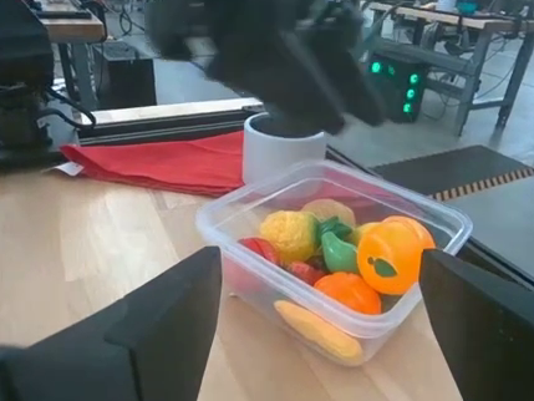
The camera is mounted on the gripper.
Q: how to center the jaws on the tupperware @ (346,335)? left or right, up or down, how much
A) right: 3 cm and up: 12 cm B) right: 3 cm and down: 12 cm C) left: 3 cm and up: 12 cm D) left: 3 cm and down: 12 cm
A: B
Q: Are my finger tips less than 40 cm off from the toy orange @ (392,244)?
A) No B) Yes
A: B
Q: In the gripper's own frame, what is the left/right and up/down move toward the fruit @ (340,285)?
A) right: 3 cm and up: 10 cm B) left: 3 cm and down: 10 cm C) right: 3 cm and down: 10 cm D) left: 3 cm and up: 10 cm
A: C
Q: What forward distance along the approach axis separates the fingertips from the tupperware @ (346,335)?
A) 4 cm B) 7 cm C) 12 cm
A: C
Q: Determine if the end effector, advanced 7 cm along its pointing direction, would still be short of the fruit @ (340,285).
A) No B) Yes
A: B
